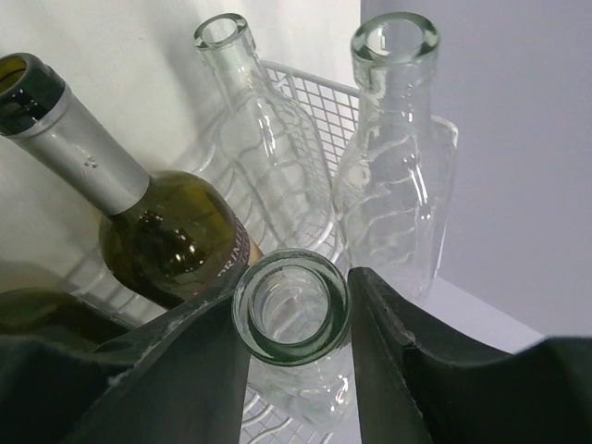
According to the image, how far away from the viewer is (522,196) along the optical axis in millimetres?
416

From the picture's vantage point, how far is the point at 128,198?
18.2cm

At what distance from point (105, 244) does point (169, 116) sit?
0.292ft

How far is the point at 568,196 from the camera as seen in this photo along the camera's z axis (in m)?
0.381

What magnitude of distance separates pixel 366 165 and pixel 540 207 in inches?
12.74

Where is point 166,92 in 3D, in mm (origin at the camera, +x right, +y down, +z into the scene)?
(-77, -78, 240)

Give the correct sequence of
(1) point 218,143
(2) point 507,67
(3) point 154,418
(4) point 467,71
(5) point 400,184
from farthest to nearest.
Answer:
(4) point 467,71 > (2) point 507,67 > (1) point 218,143 > (5) point 400,184 > (3) point 154,418

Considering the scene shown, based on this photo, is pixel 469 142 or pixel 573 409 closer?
pixel 573 409

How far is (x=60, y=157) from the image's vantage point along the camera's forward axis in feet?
0.504

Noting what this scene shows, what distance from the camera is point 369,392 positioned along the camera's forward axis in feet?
0.320

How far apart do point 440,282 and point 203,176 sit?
0.434 m

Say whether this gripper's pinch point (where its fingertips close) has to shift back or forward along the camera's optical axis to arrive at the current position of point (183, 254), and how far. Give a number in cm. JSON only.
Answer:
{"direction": "forward", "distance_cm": 6.0}

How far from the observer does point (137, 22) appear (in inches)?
8.16

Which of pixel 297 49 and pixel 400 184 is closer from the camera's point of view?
pixel 400 184

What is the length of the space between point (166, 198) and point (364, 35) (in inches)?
4.78

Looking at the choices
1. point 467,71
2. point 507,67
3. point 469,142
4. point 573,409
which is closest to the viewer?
point 573,409

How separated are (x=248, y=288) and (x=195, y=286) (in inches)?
4.30

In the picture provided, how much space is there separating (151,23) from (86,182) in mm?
101

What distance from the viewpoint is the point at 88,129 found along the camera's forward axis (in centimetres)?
15.6

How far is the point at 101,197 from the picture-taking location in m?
0.175

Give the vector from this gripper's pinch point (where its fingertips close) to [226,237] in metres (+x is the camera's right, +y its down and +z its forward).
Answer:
(-0.041, -0.009, 0.076)

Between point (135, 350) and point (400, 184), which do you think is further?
point (400, 184)

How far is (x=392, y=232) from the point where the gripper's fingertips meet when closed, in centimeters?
8.5

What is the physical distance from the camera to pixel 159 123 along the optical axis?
0.246 m

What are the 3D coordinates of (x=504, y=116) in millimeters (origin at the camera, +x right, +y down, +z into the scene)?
(199, -101, 371)

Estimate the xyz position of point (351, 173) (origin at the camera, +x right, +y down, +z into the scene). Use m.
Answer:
(0.026, -0.023, 0.187)

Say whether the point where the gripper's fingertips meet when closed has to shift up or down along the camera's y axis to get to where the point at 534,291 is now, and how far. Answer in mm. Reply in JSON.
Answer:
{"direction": "down", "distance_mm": 70}
